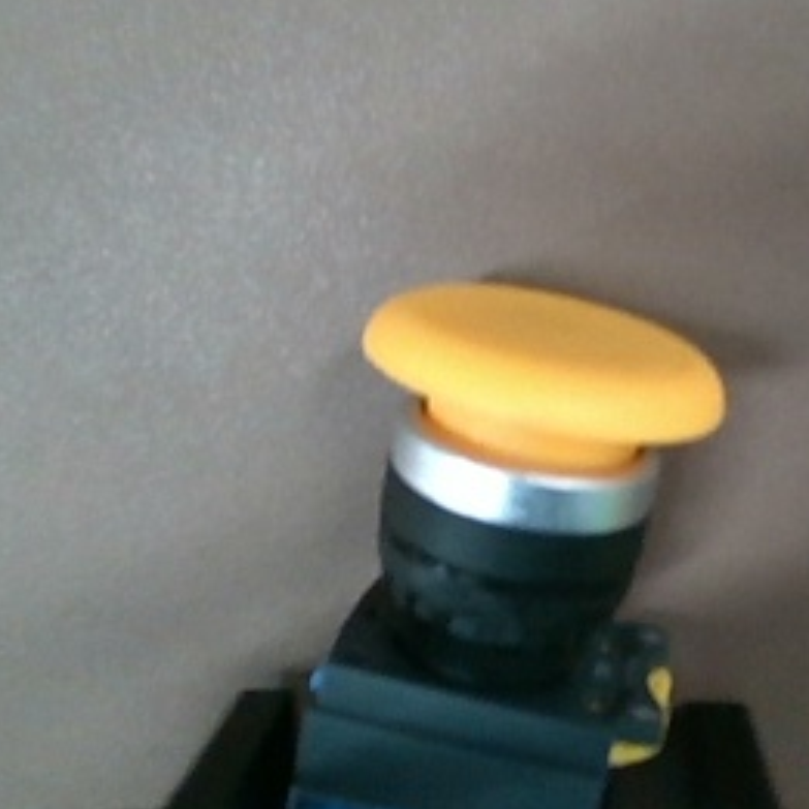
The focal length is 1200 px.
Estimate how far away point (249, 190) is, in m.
0.148
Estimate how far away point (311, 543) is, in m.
0.154
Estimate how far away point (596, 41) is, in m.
0.142
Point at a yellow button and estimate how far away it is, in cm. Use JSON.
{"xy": [540, 379], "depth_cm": 11.6}
